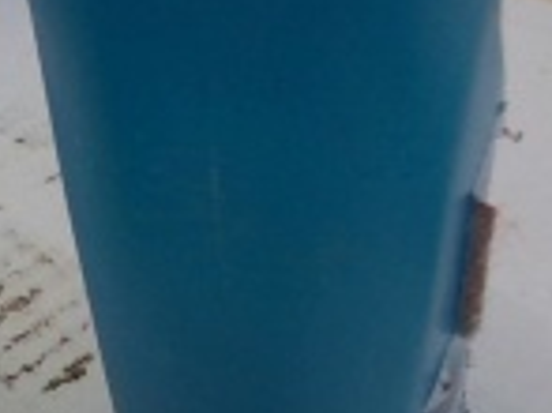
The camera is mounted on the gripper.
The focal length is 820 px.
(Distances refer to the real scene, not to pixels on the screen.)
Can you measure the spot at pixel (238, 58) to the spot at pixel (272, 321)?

0.028 m

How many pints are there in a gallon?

8 pints

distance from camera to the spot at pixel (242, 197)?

0.074 m

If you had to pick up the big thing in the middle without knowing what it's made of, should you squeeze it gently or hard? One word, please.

Gently

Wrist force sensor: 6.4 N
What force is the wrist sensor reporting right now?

6.4 N

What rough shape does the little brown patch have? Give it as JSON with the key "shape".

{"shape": "narrow rectangle"}

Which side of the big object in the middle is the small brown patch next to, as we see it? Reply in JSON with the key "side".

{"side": "right"}

